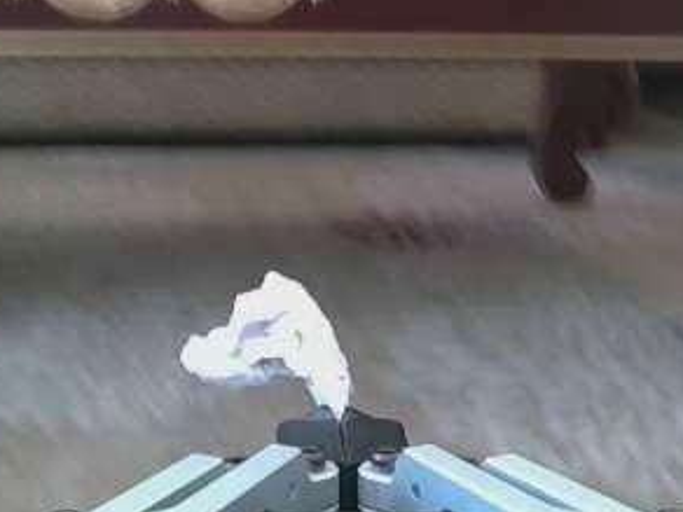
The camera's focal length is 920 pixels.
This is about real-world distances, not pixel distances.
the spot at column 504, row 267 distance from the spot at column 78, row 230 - 0.60 meters
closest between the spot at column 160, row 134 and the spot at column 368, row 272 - the spot at column 368, row 272
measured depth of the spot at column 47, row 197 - 1.48 meters
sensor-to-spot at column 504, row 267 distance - 1.20 meters
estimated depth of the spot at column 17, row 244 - 1.23 meters
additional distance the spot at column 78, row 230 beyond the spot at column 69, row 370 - 0.45 meters
